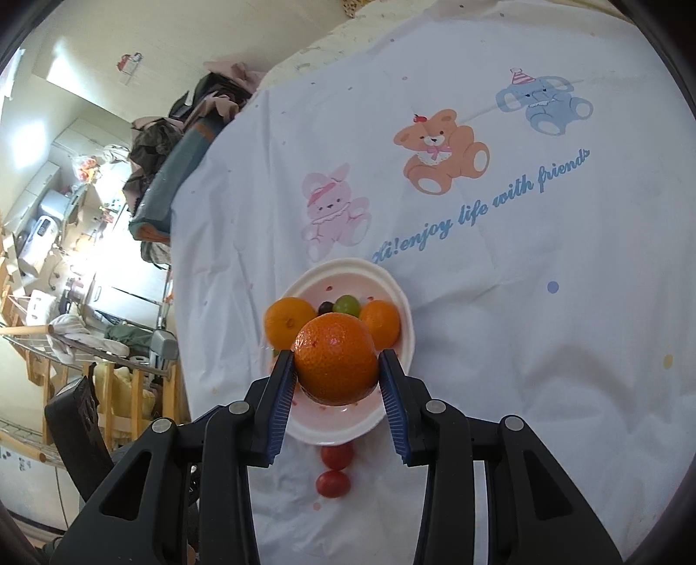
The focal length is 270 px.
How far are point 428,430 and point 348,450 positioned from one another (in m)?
0.181

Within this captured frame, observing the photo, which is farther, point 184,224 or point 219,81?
point 219,81

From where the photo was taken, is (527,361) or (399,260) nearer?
(527,361)

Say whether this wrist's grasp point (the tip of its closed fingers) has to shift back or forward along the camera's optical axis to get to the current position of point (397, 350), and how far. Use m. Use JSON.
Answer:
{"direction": "forward", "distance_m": 0.098}

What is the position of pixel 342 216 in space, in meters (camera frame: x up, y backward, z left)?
(0.093, -0.335, -0.006)

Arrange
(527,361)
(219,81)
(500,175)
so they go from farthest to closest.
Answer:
(219,81)
(500,175)
(527,361)

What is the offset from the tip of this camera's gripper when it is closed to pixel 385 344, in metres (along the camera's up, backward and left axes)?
(-0.011, -0.096, -0.040)

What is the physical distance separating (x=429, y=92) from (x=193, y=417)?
0.631m

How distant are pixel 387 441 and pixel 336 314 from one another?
0.152 metres

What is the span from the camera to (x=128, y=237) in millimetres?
2056

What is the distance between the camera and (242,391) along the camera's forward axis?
320 mm

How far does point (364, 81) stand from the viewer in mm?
405

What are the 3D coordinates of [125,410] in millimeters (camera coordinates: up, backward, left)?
(-796, -1204, 1387)

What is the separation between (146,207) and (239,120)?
382 millimetres

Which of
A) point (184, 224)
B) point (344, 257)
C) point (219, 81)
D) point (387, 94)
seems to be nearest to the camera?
point (344, 257)

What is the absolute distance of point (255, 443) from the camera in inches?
2.52

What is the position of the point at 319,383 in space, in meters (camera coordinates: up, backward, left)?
(-0.040, -0.107, 0.007)

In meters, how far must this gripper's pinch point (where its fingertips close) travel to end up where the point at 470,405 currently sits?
0.123

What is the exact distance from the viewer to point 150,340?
186.3 cm

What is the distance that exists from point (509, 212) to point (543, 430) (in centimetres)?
18.5

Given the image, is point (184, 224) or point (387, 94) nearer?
point (387, 94)

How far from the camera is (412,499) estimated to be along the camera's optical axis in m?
0.165

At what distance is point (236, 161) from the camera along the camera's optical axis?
563 mm

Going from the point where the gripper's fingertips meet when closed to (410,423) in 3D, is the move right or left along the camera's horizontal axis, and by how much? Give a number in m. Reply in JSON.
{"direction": "right", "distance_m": 0.021}

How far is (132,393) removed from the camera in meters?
1.209

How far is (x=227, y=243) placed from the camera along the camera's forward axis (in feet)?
1.540

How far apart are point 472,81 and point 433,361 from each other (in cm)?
36.9
